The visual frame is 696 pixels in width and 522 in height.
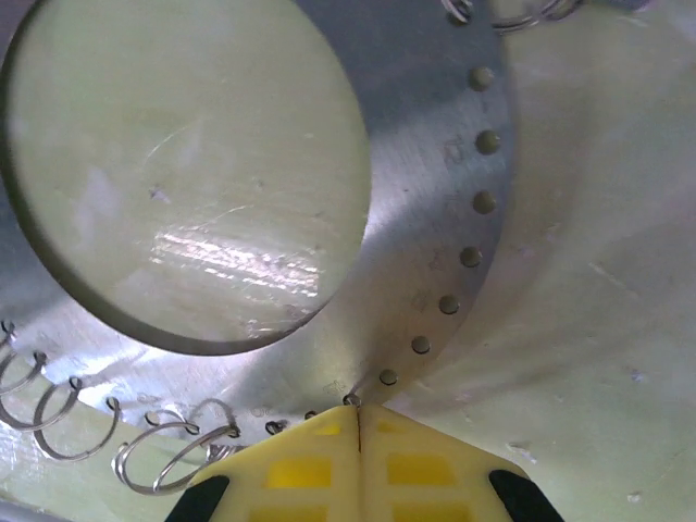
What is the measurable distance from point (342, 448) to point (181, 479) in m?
0.08

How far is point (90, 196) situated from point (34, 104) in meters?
0.02

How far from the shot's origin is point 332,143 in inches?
3.44

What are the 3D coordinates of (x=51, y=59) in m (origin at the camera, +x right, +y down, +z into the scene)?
(-0.065, -0.044, 0.091)

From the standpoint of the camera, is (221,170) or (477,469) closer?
(477,469)

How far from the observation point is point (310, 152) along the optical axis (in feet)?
0.29

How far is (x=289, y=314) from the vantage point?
102 millimetres

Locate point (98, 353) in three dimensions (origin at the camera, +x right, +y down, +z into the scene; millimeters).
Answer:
(-69, 25, 114)

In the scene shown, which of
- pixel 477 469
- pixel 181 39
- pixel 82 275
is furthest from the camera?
pixel 82 275

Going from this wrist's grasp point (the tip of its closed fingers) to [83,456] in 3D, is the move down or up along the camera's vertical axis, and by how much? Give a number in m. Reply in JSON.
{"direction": "down", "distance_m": 0.023}

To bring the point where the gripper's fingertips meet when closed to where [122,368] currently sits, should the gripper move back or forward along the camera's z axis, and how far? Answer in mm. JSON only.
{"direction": "forward", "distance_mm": 22}

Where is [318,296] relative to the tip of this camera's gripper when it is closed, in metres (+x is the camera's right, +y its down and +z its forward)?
(-0.009, -0.028, 0.006)

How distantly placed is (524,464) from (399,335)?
47 mm

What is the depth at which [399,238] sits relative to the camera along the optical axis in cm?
9.1

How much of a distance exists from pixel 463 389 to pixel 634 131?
6.5cm

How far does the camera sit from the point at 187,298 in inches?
4.13

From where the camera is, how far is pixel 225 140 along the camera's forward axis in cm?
9.1

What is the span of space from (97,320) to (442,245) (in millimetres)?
90

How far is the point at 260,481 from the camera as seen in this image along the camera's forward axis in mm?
64

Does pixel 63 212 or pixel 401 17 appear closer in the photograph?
pixel 401 17

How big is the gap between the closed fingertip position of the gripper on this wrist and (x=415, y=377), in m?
0.02

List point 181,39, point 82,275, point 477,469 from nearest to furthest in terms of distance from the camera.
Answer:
point 477,469, point 181,39, point 82,275

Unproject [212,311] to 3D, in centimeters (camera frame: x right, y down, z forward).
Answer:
(-3.4, 1.2, 10.5)

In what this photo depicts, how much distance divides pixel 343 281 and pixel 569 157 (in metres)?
0.05

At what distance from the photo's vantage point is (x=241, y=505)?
5.8 centimetres

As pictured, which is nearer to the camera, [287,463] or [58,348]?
[287,463]

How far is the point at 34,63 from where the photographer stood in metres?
0.09
